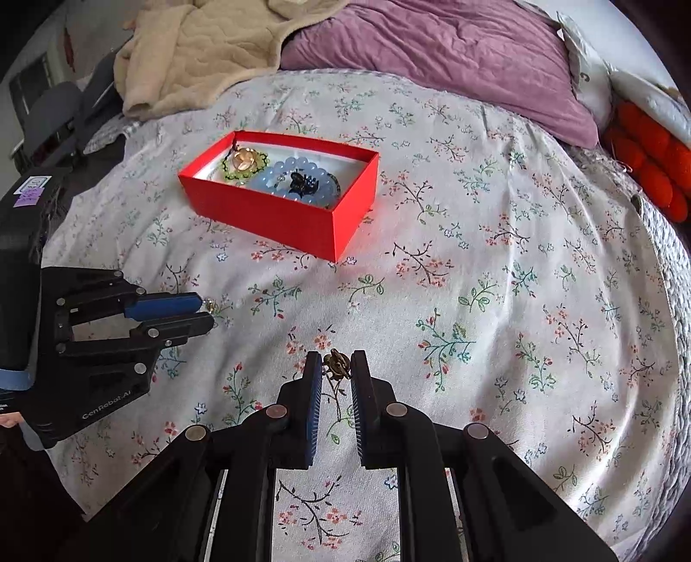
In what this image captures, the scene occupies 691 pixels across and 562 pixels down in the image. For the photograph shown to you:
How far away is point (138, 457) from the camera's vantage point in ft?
0.414

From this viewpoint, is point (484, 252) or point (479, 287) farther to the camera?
point (484, 252)

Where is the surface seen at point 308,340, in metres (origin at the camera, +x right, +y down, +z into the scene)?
(-0.020, 0.033, 0.177)

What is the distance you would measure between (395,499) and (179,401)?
161mm

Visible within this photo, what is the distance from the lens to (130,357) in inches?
4.32

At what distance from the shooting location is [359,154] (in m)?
0.221

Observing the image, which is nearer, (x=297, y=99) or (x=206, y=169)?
(x=206, y=169)

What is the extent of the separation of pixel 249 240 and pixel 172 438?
182 mm

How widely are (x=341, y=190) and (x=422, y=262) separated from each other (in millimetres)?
92

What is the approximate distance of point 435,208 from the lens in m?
0.246

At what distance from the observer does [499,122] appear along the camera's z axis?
0.306m

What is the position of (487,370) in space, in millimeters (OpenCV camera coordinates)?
(106, 56, 161)

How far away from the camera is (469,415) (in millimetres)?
145

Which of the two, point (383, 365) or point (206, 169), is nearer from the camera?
point (383, 365)

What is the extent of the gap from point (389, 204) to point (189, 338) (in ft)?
0.723

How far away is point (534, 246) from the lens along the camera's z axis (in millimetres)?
214

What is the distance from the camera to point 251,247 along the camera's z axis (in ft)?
0.747

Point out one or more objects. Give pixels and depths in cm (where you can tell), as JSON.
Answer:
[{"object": "small bronze-coloured charm", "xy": [336, 364]}, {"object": "flowered bedspread", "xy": [518, 242], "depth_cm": 21.8}]
